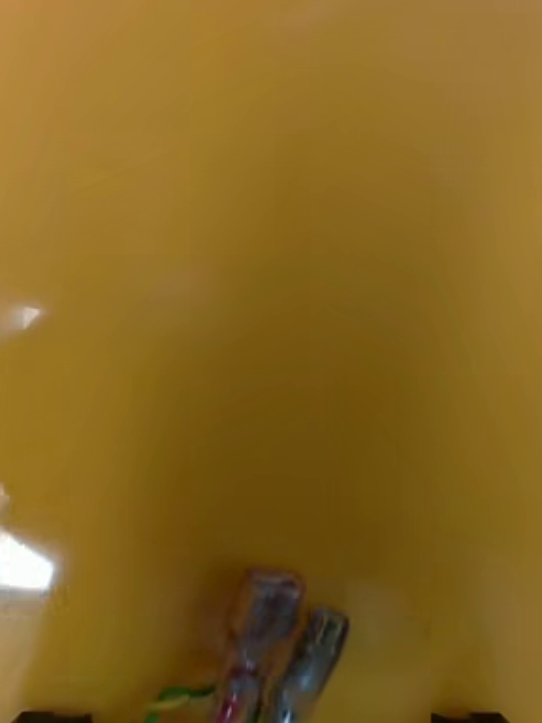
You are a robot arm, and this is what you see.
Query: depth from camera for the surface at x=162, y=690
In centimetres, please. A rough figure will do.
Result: Close to 10 cm.
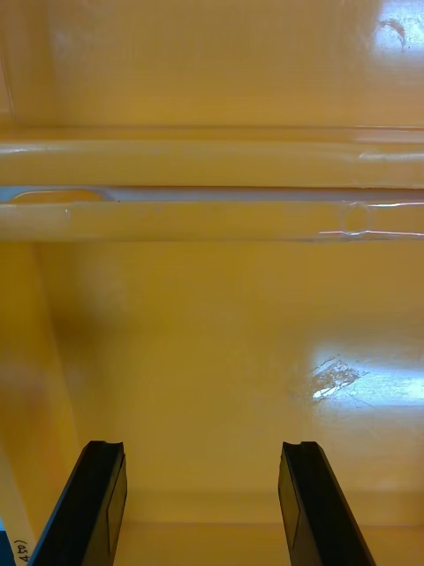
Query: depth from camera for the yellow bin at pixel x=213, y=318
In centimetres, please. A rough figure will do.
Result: Close to 22 cm.
